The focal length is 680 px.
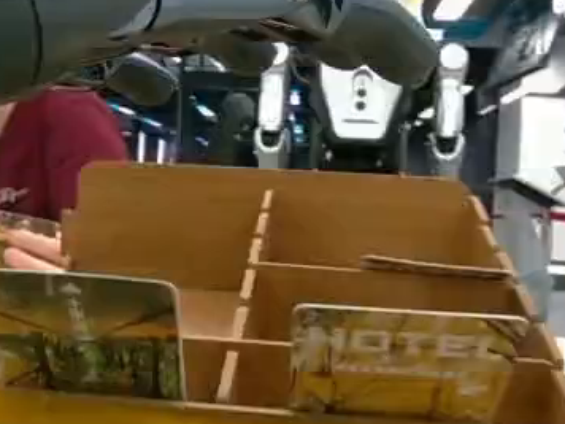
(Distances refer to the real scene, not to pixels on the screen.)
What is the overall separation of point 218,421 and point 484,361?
71 mm

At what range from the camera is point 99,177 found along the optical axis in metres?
0.342

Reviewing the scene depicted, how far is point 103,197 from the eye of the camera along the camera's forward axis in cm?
34.3

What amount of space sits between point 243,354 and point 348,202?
0.138 meters

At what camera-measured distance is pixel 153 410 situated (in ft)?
0.602

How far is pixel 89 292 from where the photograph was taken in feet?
0.555

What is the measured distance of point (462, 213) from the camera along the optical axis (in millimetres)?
330

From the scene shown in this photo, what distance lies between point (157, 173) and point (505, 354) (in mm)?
217

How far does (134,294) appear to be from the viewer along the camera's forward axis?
0.169 metres

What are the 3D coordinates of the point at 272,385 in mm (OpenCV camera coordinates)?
(-3, 54, 212)

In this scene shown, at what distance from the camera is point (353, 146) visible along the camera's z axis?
2.111 metres

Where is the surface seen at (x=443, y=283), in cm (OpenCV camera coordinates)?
(6.0, 2.7, 25.8)

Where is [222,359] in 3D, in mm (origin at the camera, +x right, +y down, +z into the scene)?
(-19, 47, 213)

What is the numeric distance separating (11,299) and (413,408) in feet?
0.359

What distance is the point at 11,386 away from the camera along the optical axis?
19.0cm

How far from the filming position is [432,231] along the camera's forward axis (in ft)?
1.085
